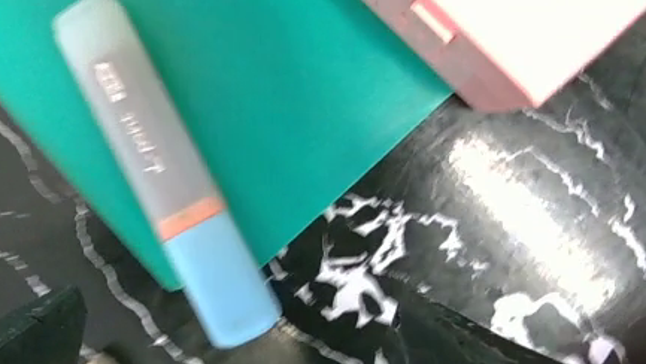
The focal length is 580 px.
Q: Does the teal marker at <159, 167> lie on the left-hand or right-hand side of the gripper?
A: left
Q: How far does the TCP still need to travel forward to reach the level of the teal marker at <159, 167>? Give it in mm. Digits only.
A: 48
